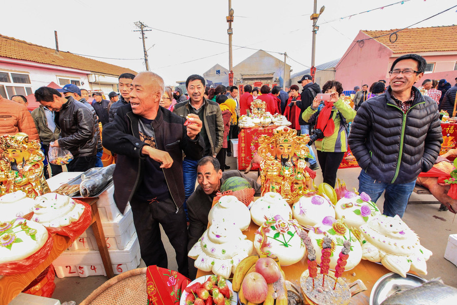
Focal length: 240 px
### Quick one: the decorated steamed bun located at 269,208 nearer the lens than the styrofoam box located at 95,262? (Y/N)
Y.

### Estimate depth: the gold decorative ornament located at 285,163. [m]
1.5

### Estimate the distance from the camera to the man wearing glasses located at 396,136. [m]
1.4

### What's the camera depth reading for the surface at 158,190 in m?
1.3

